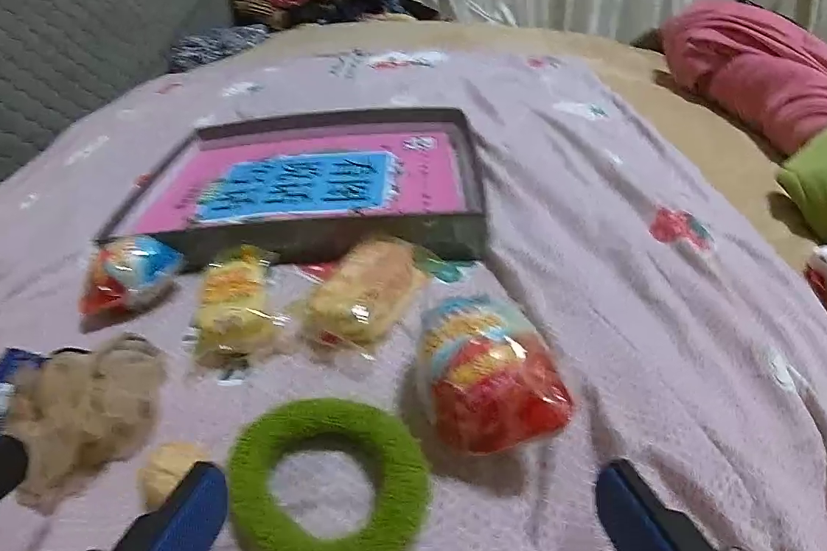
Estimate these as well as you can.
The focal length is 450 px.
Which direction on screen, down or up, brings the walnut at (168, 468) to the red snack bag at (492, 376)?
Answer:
up
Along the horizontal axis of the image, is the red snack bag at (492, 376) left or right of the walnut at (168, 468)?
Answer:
right
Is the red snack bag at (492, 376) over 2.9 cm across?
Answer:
yes
